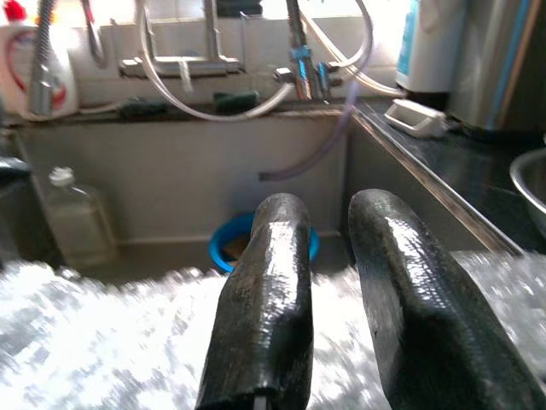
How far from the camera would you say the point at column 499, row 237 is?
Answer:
It's roughly 19.8 centimeters from the lens.
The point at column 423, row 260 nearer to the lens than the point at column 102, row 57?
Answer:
yes
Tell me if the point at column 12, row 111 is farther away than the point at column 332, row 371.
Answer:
yes
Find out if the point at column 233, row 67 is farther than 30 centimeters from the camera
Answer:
yes
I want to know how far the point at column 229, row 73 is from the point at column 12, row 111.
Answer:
I'd say 36.4 centimeters.
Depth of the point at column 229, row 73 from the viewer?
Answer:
The depth is 50.7 centimeters.
